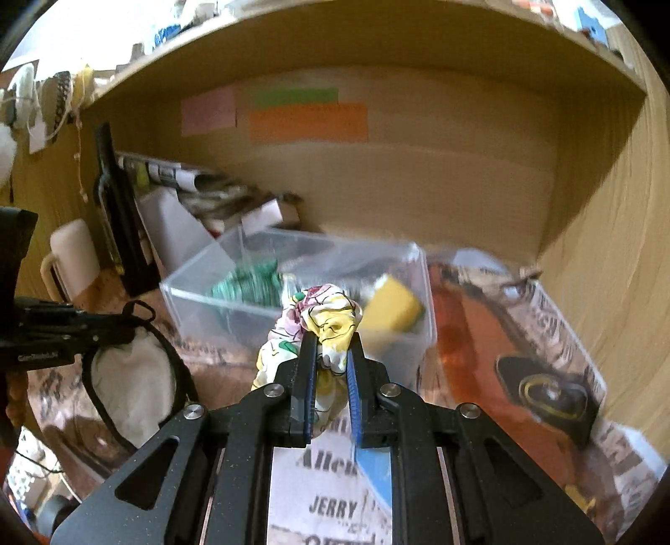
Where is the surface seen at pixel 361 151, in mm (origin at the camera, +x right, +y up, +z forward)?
(50, 193, 361)

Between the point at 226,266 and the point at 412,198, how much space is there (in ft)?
0.954

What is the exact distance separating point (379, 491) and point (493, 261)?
1.254 feet

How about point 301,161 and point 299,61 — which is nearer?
point 299,61

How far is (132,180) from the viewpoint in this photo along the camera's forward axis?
0.302m

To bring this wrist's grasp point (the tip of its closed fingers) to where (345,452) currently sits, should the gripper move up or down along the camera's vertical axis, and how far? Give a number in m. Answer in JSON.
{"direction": "down", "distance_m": 0.094}

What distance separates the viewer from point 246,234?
1.150 feet

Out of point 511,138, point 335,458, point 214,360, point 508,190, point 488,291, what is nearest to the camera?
point 335,458

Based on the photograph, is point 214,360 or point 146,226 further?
point 146,226

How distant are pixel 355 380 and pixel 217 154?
0.490m

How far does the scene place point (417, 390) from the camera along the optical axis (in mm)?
214

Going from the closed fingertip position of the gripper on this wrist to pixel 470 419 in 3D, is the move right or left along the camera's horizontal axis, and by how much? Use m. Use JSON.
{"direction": "right", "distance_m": 0.040}

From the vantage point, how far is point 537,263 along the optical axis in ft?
1.095

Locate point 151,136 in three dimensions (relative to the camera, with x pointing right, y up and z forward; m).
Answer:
(-0.393, 0.314, 0.409)

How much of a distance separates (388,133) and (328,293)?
31.6cm

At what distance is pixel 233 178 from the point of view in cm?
42.7

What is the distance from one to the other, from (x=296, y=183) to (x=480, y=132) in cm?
31.0

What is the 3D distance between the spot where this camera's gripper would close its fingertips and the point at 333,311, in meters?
0.024

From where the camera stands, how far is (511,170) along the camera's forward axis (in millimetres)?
296

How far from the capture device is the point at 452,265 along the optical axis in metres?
0.401

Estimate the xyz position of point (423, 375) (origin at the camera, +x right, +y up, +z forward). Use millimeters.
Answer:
(93, -96, 230)

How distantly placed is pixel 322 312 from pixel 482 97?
382mm

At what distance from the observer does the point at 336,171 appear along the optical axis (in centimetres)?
38.8

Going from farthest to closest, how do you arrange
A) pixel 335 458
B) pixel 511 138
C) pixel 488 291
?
pixel 488 291 > pixel 511 138 > pixel 335 458

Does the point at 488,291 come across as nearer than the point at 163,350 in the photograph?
No

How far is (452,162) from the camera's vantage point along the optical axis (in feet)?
1.066

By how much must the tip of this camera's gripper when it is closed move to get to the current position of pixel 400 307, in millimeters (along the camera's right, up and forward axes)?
(57, 13, 73)
